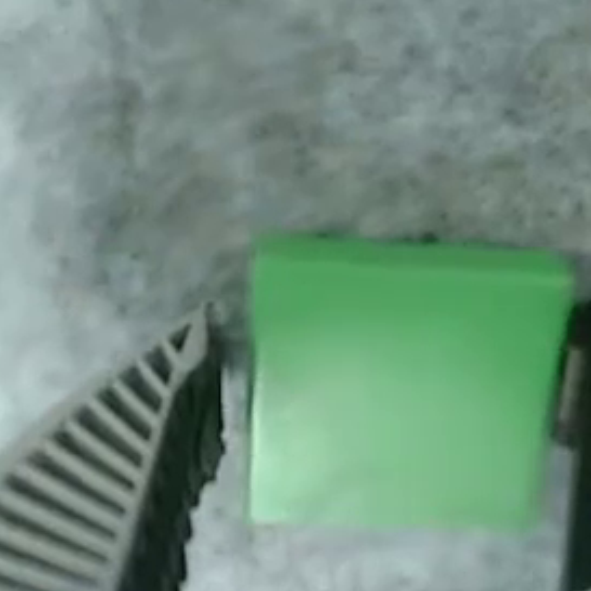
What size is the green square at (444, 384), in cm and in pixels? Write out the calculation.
Physical size ~ 3.5 cm
Edge pixels: (255, 378), (555, 388)
Apparent size = sqrt((555 - 255)**2 + (388 - 378)**2) = 300 px
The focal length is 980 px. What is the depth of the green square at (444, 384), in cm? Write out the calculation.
Depth = focal length * physical size / apparent size = 980 * 3.5 / 300 = 11.4 cm
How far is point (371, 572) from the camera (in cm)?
13.5
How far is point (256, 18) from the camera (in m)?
0.106
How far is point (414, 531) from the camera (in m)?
0.132
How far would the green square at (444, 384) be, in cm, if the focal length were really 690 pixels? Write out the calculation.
Depth = focal length * physical size / apparent size = 690 * 3.5 / 300 = 8.1 cm
